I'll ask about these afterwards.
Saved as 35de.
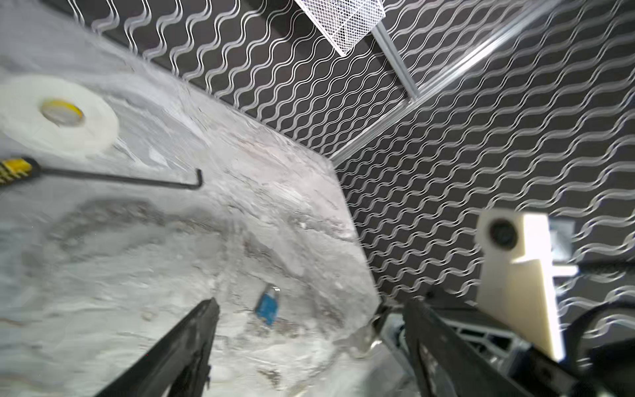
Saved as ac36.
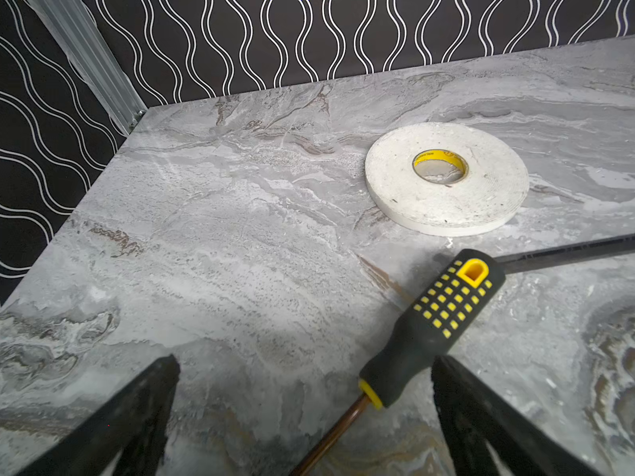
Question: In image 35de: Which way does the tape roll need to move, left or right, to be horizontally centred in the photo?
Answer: Right

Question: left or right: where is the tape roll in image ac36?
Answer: Right

